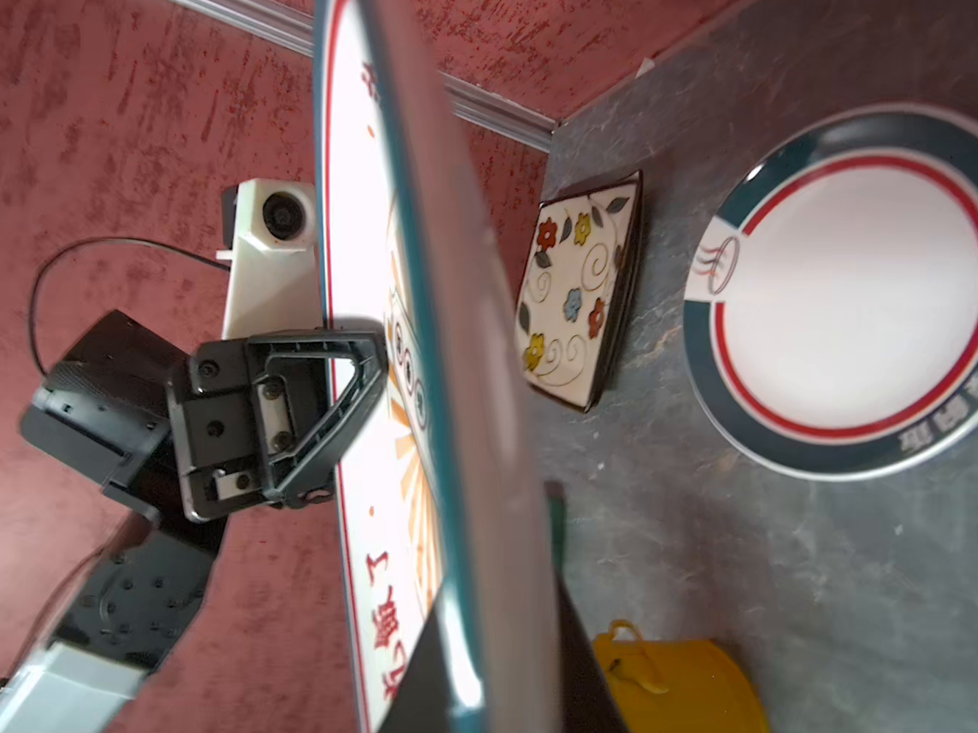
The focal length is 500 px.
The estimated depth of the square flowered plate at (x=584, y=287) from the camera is 521 mm.
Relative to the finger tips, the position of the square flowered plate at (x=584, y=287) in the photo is higher.
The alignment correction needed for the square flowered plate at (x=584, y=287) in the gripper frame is 100 mm to the right and 126 mm down.
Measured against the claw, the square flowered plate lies right.
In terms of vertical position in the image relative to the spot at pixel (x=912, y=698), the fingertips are further up.
